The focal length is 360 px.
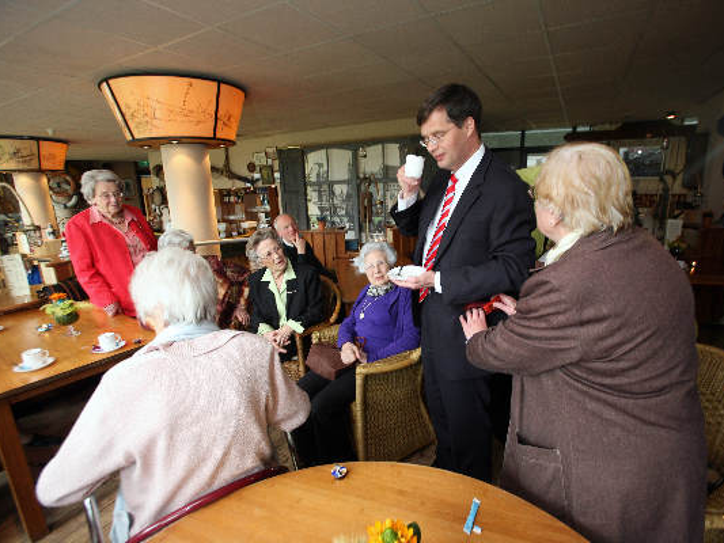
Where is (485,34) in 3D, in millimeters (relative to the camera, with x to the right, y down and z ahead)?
(929, -1769, 2655)

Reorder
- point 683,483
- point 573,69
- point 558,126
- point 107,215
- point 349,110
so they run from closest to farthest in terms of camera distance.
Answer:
point 683,483, point 107,215, point 573,69, point 349,110, point 558,126

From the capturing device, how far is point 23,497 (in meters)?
1.86

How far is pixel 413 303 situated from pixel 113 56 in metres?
3.02

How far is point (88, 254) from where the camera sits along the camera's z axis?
261 cm

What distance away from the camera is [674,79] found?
12.6 ft

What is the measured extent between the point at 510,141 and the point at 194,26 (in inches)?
283

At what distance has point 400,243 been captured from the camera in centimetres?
501

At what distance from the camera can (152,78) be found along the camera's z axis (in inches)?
130

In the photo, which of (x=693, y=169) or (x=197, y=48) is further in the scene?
(x=693, y=169)

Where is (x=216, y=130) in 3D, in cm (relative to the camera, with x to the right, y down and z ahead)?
(-142, -139, 365)

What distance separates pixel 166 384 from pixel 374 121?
20.7ft

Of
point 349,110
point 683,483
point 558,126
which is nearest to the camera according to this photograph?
point 683,483

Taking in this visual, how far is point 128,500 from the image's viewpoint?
1.02 m

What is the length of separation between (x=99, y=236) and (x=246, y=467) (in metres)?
2.34

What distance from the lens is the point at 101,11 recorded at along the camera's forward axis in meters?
2.19

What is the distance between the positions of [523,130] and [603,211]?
26.2 ft

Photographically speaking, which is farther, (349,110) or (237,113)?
(349,110)

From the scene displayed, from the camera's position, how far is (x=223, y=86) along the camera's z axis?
3596mm

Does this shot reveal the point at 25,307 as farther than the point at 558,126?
No

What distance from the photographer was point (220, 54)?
296 centimetres

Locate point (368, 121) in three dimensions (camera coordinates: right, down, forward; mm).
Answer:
(139, -2652, 6396)

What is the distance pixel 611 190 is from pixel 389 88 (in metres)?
3.79
